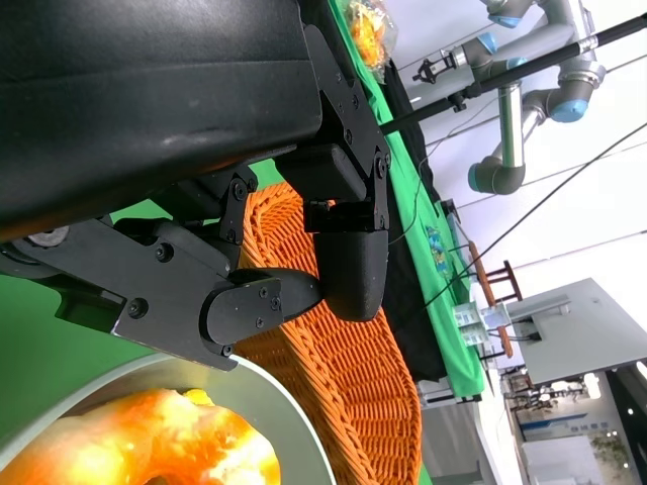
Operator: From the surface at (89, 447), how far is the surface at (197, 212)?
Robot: 0.082 m
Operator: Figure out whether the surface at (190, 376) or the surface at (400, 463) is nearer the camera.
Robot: the surface at (190, 376)
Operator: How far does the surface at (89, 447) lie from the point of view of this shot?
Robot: 0.125 m
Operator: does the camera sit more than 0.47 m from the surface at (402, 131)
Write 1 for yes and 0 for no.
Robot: 1
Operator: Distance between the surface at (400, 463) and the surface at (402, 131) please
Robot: 0.868 m
